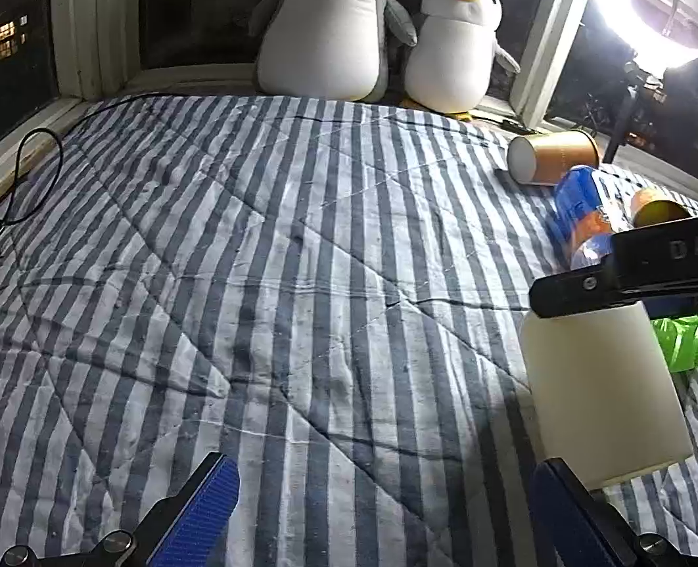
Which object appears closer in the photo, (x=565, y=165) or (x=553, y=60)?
(x=565, y=165)

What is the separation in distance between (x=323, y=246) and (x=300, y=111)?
246mm

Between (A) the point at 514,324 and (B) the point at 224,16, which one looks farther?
(B) the point at 224,16

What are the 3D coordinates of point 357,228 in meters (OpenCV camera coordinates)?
(0.006, -0.041, 0.304)

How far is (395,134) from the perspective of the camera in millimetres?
433

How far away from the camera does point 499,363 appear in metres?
0.23

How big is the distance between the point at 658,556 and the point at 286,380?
0.594 ft

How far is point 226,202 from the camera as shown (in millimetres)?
312

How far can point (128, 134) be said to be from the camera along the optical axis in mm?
401

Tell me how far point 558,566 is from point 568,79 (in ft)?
2.24

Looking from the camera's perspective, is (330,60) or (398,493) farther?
(330,60)

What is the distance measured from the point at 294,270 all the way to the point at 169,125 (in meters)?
0.29

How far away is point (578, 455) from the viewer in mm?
139

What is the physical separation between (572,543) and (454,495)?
0.10 metres

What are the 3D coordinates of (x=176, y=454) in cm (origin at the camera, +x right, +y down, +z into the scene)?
(-8.4, 7.7, 16.7)

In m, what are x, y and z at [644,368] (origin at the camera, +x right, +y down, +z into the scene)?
(0.129, 0.033, 0.140)

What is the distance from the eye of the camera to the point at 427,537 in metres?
0.15

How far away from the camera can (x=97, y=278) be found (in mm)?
241

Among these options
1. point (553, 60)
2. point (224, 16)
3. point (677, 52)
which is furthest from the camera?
point (224, 16)

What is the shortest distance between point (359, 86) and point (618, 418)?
485mm

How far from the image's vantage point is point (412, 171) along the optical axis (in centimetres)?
37.6

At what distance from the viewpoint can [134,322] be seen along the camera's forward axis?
0.22m

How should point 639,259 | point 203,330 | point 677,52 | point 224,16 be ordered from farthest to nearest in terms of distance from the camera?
point 224,16
point 677,52
point 203,330
point 639,259
